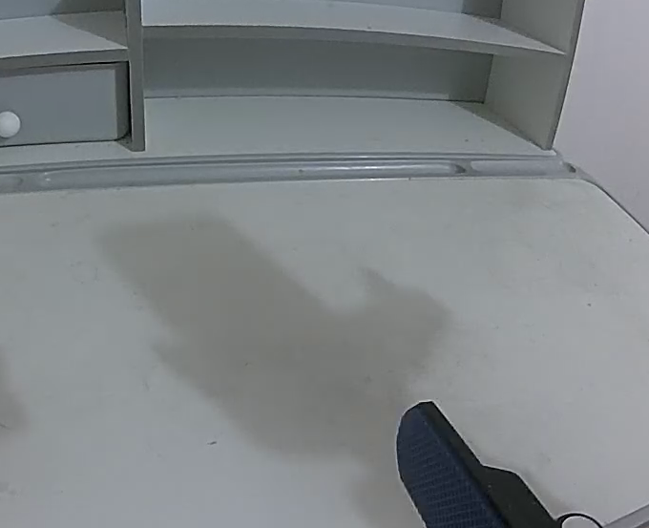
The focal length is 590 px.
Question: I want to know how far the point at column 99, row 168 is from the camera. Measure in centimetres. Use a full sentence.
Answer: The point at column 99, row 168 appears at a camera distance of 50.4 cm.

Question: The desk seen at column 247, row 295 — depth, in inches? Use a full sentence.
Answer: The camera sees the desk seen at column 247, row 295 at a depth of 15.6 in.

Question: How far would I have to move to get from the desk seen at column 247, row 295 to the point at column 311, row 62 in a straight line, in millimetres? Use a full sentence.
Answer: The desk seen at column 247, row 295 and the point at column 311, row 62 are 407 mm apart.

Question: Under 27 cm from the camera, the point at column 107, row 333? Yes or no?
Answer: No.

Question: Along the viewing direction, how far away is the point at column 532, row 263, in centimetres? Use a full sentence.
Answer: The depth of the point at column 532, row 263 is 48.6 cm.

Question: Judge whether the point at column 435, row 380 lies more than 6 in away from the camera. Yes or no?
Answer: Yes.

